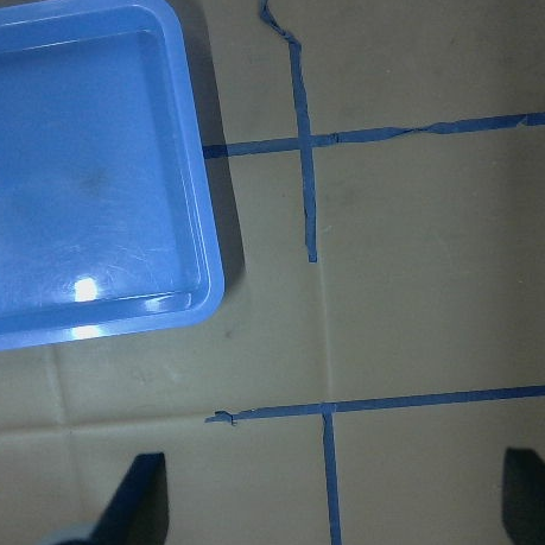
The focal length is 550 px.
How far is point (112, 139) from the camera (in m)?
0.455
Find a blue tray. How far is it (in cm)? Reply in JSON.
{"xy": [63, 225], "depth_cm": 47.1}
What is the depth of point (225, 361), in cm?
49.6
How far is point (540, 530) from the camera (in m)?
0.123
